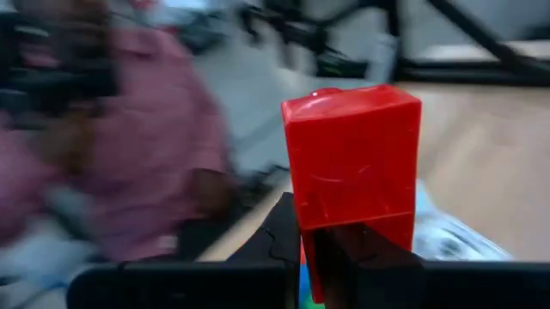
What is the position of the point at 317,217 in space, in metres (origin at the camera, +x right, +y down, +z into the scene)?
(0.011, 0.017, 0.076)

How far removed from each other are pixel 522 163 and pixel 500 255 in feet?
0.618

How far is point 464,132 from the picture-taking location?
18.69 inches

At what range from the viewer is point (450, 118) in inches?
20.51

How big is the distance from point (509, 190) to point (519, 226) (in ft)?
0.193

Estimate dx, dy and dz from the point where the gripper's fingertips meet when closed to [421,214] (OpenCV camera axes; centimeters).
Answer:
(17.1, 5.4, 23.7)

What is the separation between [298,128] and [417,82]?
0.718 meters

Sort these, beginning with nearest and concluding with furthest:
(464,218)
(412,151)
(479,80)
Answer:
1. (412,151)
2. (464,218)
3. (479,80)

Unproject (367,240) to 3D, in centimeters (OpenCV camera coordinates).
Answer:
(2.2, 2.0, 6.6)

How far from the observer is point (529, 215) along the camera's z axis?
31.6 cm

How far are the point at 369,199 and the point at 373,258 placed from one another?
0.82 inches

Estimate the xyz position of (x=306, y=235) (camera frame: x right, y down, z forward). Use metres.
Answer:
(0.009, 0.023, 0.080)

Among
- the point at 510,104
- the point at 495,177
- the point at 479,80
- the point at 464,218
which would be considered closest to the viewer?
the point at 464,218

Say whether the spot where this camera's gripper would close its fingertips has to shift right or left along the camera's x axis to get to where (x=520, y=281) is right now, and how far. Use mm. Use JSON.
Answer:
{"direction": "right", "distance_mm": 20}

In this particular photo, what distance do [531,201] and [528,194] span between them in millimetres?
12

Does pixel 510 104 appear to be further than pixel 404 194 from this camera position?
Yes

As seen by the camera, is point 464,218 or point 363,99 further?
point 464,218

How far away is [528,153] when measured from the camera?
1.284ft

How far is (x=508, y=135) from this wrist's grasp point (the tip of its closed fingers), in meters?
0.483

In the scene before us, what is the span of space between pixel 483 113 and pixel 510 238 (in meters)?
0.284

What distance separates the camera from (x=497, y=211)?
0.333m

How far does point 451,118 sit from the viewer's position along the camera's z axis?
0.520 m

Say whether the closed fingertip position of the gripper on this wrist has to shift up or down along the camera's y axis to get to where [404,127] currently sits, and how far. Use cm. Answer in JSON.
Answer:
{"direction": "up", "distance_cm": 2.6}

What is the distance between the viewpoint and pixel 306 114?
0.071 meters

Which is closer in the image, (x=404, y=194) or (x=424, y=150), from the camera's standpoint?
(x=404, y=194)

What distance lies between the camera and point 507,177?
36.9cm

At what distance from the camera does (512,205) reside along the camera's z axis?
332 mm
